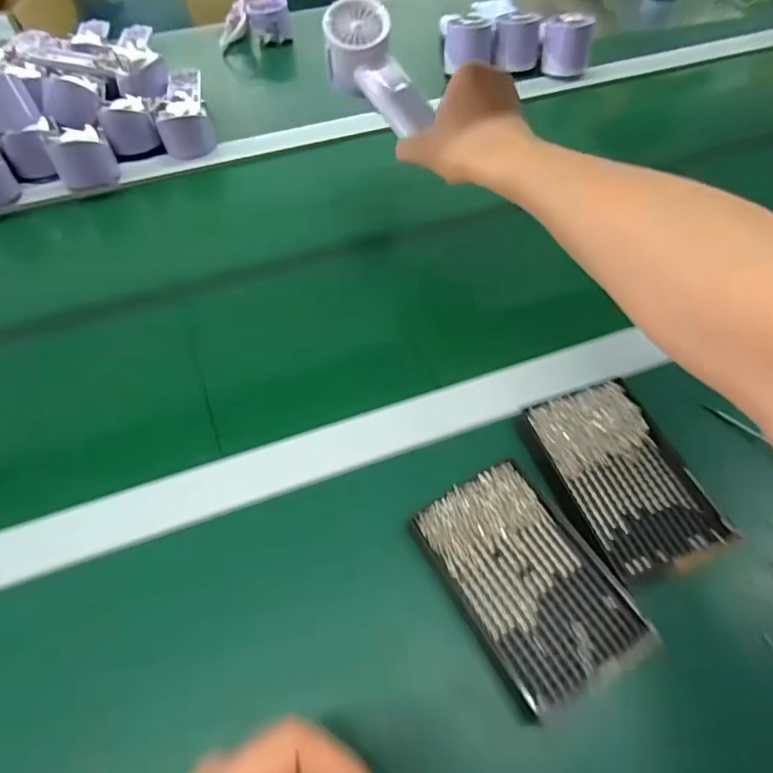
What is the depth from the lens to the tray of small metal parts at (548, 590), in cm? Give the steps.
Opposite edges: (469, 479), (597, 682)
Physical span parallel to the image plane ≈ 15.5 cm
Span in pixels = sqrt((597 - 469)^2 + (682 - 479)^2) = 240 px
Focal length ≈ 510 px
Distance from the camera = focal length * physical span / span in pixels = 510 * 15.5 / 240 = 32.9 cm
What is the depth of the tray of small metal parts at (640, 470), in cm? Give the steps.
Opposite edges: (554, 398), (681, 569)
Physical span parallel to the image plane ≈ 15.0 cm
Span in pixels = sqrt((681 - 554)^2 + (569 - 398)^2) = 213 px
Distance from the camera = focal length * physical span / span in pixels = 510 * 15.0 / 213 = 35.9 cm
